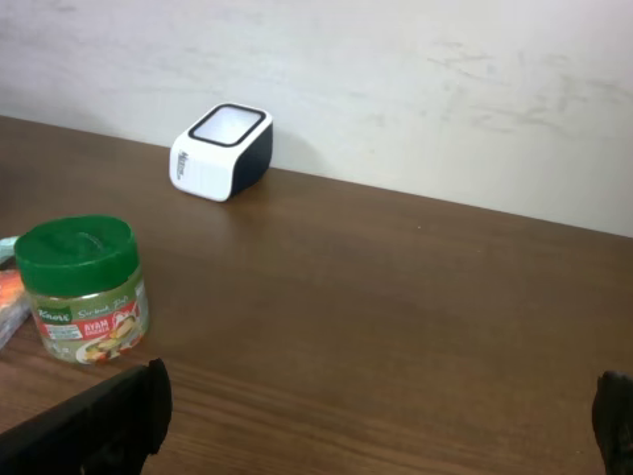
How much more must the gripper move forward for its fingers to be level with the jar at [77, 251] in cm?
about 16.6 centimeters
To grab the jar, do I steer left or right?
left
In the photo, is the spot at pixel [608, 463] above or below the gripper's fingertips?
below
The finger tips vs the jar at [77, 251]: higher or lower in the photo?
lower
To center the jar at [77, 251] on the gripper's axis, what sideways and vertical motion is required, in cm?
left 18.6 centimeters, then down 4.8 centimeters
